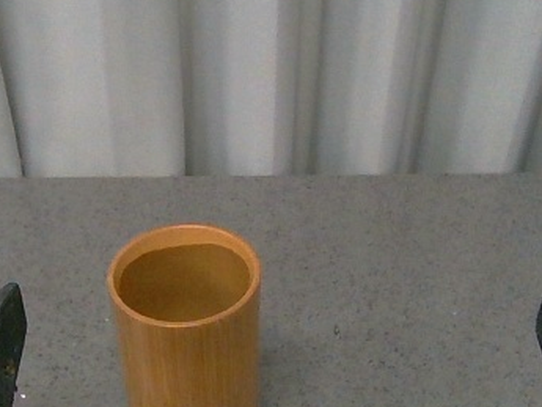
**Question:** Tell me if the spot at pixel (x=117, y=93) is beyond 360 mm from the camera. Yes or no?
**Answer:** yes

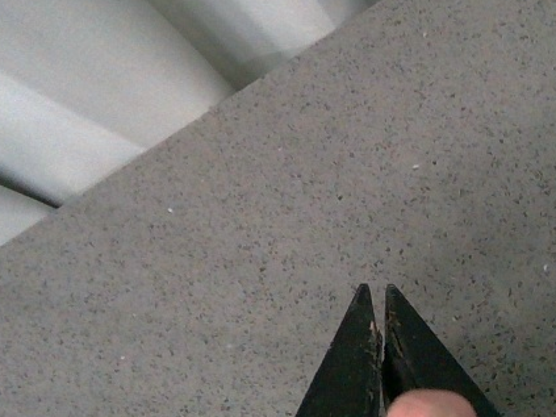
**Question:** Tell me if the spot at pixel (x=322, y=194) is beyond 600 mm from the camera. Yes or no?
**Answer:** no

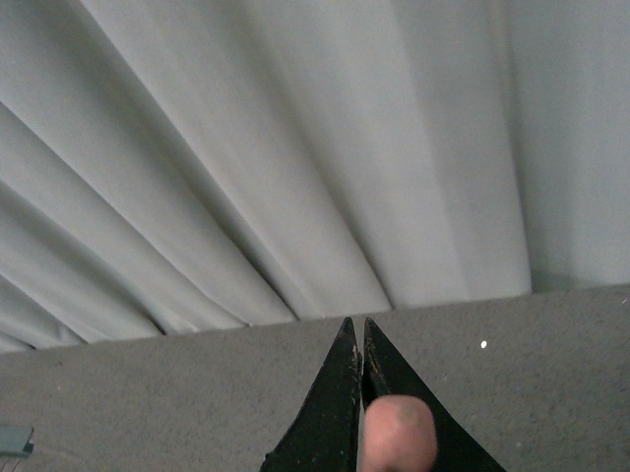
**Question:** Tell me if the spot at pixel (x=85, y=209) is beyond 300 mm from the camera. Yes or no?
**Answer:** yes

